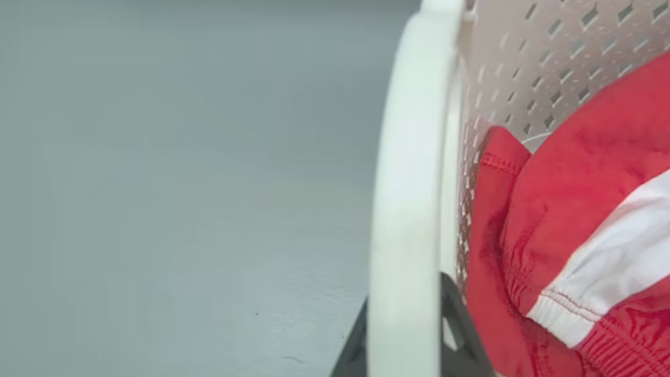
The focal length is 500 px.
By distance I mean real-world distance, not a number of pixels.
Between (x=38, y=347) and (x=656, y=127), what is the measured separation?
0.311 meters

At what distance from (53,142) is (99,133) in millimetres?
27

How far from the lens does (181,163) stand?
0.950 feet

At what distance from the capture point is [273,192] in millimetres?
279

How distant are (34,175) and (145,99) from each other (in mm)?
73

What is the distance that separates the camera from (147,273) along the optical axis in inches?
10.84

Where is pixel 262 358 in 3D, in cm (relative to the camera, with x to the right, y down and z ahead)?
(-3.8, 8.7, 25.2)

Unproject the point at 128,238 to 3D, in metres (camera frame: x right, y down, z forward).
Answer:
(-0.110, 0.028, 0.282)

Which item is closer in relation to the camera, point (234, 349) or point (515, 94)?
point (515, 94)

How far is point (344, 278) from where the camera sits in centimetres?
25.9

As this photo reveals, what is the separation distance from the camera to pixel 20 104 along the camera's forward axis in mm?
311

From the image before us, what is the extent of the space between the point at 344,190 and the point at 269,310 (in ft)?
0.247

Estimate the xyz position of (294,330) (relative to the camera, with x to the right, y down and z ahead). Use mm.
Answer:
(-21, 74, 254)

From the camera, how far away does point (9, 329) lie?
27.7cm

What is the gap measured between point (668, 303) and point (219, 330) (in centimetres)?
20.9

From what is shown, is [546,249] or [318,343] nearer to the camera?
[546,249]

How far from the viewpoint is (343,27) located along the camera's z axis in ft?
0.967

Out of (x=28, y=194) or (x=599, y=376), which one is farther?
(x=28, y=194)

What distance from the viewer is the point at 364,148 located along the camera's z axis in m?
0.277

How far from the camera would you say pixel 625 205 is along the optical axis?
165 mm

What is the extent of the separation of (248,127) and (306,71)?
0.146ft
